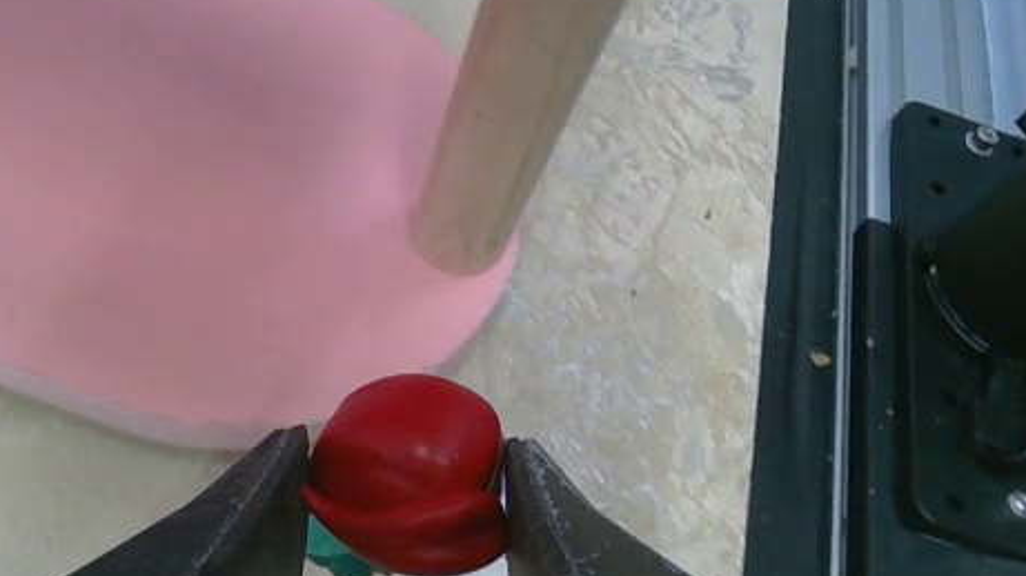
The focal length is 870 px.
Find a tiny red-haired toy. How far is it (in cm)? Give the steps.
Location: (408, 454)
Opposite edges: (403, 376), (403, 572)
Span in the image = 572 - 376 = 196 px
Real span ≈ 3.3 cm
Depth = focal length · real span / span in the image = 870 · 3.3 / 196 = 14.6 cm
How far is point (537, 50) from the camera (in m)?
0.186
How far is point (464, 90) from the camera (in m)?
0.209
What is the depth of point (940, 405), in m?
0.301
